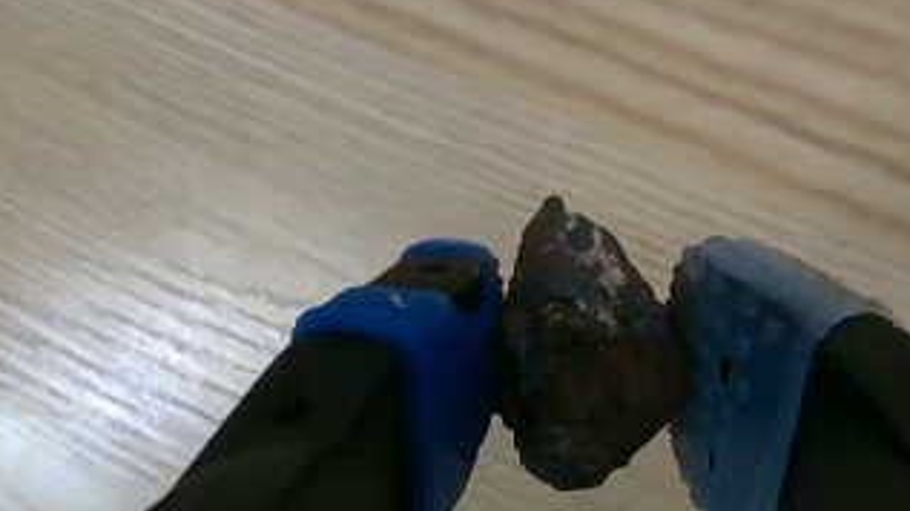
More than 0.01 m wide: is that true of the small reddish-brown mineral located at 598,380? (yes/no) yes
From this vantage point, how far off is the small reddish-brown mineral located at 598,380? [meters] 0.128
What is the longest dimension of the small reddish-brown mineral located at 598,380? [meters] 0.031
